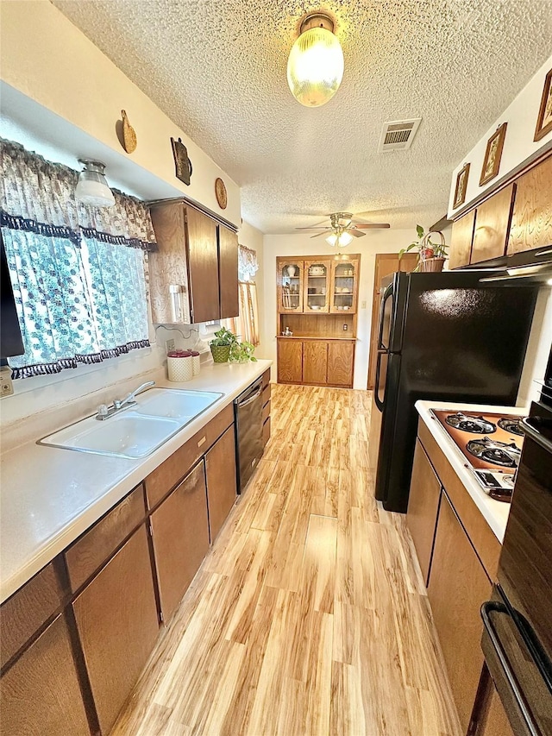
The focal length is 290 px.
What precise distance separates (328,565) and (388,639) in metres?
0.44

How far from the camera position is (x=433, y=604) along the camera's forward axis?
4.36 feet

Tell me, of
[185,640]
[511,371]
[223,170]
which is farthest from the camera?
[223,170]

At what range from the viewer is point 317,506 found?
7.10 feet

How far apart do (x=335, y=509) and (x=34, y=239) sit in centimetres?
233

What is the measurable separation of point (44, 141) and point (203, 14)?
77 centimetres

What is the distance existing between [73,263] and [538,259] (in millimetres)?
2018

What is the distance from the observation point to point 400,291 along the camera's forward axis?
1.80m

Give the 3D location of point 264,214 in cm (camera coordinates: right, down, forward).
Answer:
(-14, -182, 345)

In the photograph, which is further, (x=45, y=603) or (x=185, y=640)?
(x=185, y=640)

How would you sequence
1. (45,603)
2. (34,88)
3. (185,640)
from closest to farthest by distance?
(45,603) < (34,88) < (185,640)

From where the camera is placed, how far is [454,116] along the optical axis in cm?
156

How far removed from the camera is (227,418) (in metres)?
1.85

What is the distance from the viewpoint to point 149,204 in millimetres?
1847

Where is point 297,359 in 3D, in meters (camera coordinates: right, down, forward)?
(0.38, -0.15, 4.98)

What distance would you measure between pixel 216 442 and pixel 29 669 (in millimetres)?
1077

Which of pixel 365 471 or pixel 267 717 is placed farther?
pixel 365 471

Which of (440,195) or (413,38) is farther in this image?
(440,195)

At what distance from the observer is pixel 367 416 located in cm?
382

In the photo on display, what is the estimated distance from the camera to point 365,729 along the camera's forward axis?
3.40 ft

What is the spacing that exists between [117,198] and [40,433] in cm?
128

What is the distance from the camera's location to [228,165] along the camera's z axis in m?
2.14

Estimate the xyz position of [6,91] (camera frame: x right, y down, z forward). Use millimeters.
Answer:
(-828, -848, 892)
